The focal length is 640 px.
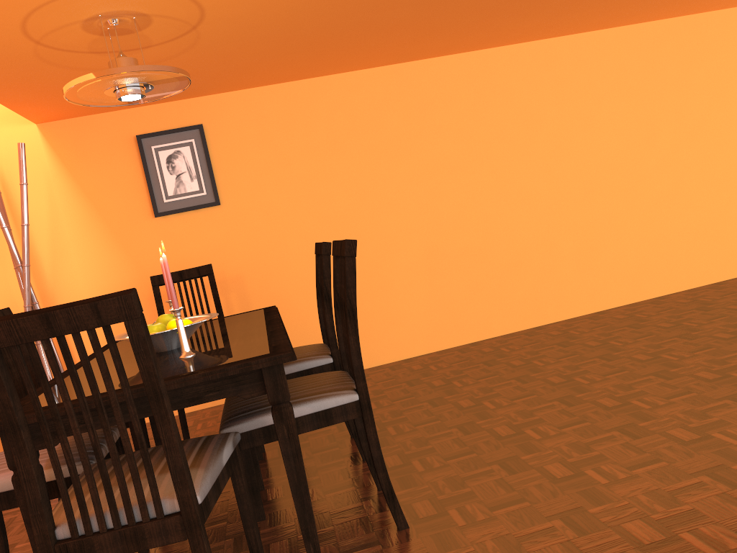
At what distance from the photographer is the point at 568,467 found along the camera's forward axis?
1899 mm

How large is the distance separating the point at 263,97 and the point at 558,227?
1938 millimetres

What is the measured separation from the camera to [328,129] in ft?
12.1

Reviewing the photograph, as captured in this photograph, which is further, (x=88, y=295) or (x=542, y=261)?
(x=542, y=261)

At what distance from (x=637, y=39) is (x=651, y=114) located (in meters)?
0.47

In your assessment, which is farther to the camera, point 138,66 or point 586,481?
point 138,66

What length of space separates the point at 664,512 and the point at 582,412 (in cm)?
78

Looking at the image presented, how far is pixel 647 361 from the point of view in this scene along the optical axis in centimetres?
277

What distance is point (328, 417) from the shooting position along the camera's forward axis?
1691 millimetres

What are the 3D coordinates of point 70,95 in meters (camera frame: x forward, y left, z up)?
(2.20, 1.02, 0.62)

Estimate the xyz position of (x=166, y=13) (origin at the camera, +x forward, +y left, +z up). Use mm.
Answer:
(2288, 724, 943)

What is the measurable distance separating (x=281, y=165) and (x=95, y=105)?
136 centimetres

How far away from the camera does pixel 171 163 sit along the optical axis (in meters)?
3.52

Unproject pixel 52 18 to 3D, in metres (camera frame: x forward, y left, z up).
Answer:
(2.13, 1.06, 0.86)

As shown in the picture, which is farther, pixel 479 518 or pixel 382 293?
pixel 382 293

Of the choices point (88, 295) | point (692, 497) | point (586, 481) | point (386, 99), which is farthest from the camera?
point (386, 99)

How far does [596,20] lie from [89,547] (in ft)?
12.1

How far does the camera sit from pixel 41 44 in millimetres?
2333

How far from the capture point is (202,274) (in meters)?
2.94

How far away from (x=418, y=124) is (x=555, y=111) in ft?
2.87

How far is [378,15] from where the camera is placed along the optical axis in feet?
9.19

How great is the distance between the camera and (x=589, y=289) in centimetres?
401

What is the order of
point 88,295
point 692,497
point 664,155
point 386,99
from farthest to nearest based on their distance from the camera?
point 664,155, point 386,99, point 88,295, point 692,497
